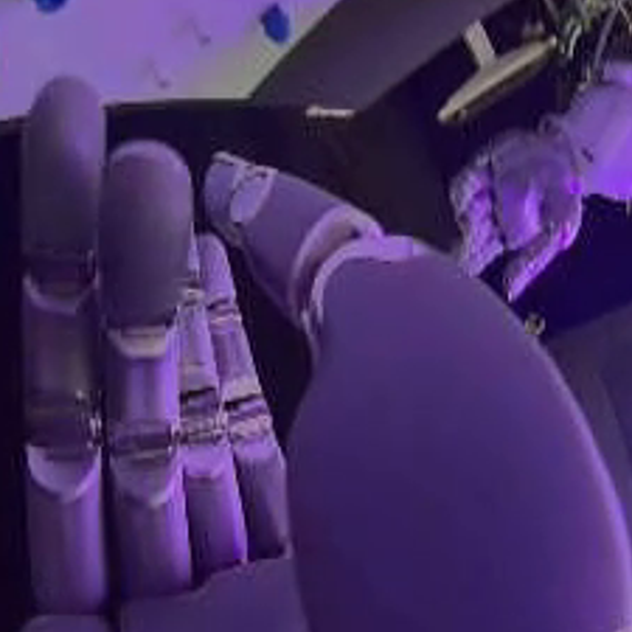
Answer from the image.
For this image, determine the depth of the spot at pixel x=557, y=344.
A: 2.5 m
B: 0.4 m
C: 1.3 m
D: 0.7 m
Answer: A
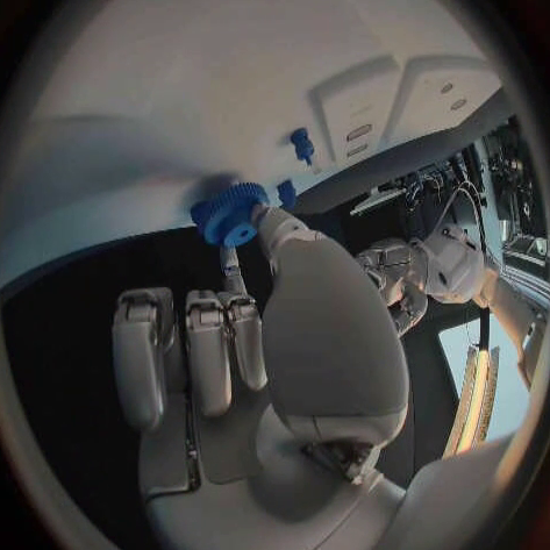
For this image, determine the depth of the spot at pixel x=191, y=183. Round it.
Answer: 0.1 m
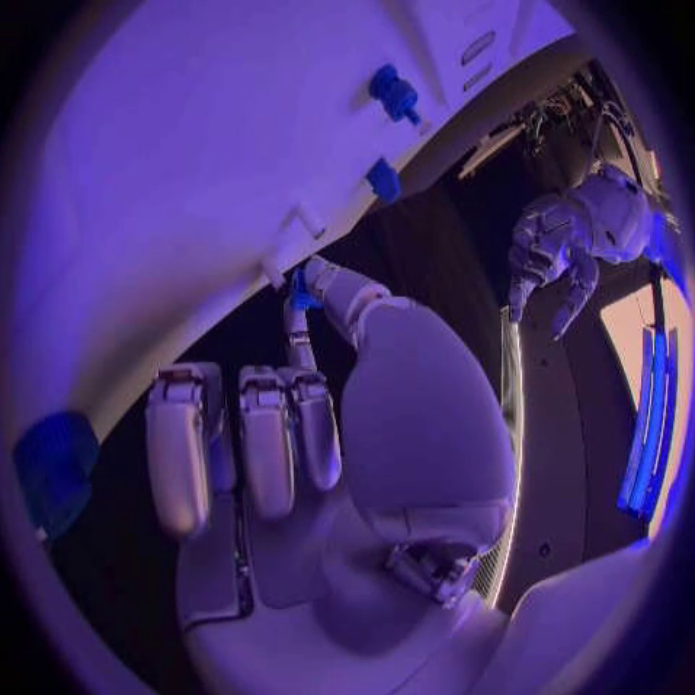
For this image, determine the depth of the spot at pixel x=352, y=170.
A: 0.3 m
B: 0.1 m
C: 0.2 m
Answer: B
